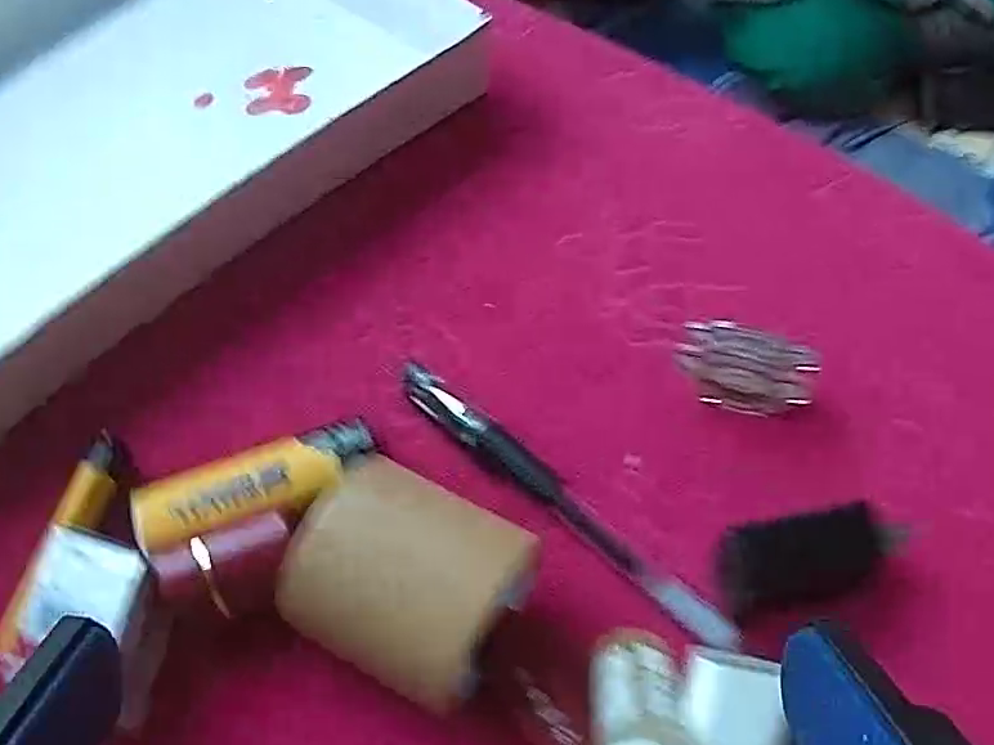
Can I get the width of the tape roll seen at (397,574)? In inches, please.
2.0 inches wide.

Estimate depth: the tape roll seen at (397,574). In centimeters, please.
It's about 18.0 centimeters away.

